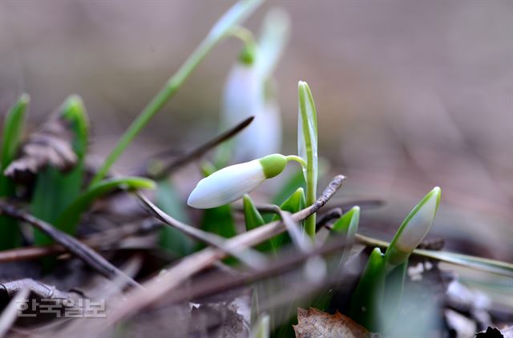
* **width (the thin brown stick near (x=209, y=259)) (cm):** 0.3
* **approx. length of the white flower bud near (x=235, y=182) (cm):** 2.2
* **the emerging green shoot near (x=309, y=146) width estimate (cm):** 0.4
